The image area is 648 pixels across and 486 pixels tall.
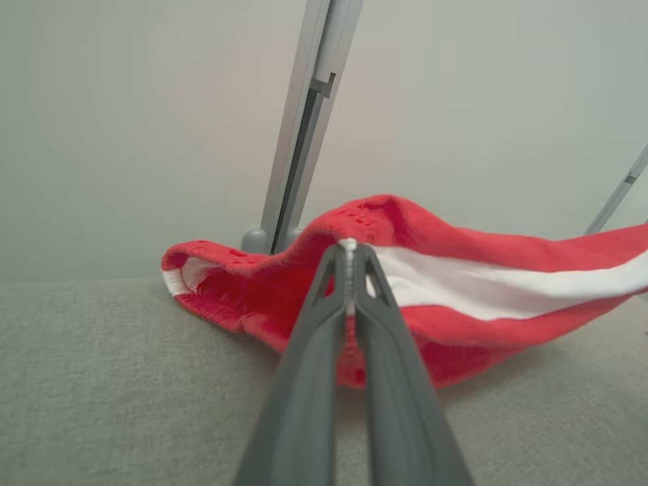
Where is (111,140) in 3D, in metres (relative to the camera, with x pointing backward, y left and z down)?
(-0.407, 0.248, -0.121)

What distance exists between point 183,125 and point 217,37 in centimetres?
11.1

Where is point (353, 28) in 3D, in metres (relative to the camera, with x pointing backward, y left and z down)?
(-0.432, -0.041, -0.291)

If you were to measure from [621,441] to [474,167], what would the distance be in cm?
56.2

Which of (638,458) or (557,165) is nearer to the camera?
(638,458)

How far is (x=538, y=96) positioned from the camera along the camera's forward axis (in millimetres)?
616

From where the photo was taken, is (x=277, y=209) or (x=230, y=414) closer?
(x=230, y=414)

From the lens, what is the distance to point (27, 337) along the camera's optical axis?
0.192m

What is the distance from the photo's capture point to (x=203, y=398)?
179 mm

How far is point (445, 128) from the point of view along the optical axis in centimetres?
57.8

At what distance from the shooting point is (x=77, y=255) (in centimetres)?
47.1

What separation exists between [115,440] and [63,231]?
390mm

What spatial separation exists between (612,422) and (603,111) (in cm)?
83.8

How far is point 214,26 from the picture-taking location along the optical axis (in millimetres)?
377

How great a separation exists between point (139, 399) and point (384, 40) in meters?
0.495

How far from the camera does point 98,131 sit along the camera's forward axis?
15.63 inches

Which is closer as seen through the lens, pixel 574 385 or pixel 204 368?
pixel 204 368

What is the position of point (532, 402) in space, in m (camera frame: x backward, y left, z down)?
(-0.216, -0.144, 0.111)

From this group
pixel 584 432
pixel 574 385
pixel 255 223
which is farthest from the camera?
pixel 255 223

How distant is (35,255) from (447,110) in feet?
2.126

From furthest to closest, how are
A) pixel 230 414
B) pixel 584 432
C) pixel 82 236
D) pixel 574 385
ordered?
pixel 82 236 → pixel 574 385 → pixel 584 432 → pixel 230 414

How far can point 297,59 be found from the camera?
42.8 centimetres

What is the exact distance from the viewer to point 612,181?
93.6 centimetres
